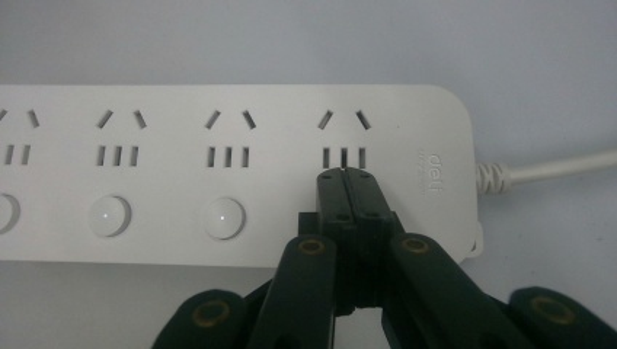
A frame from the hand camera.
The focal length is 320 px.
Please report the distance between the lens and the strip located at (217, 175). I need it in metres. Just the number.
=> 0.115
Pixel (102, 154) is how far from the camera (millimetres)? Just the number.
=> 120
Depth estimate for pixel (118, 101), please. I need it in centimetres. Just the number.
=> 12.2
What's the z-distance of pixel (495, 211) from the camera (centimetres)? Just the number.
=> 13.8
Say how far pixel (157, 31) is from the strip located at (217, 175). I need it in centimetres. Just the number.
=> 9.9
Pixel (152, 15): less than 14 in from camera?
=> yes
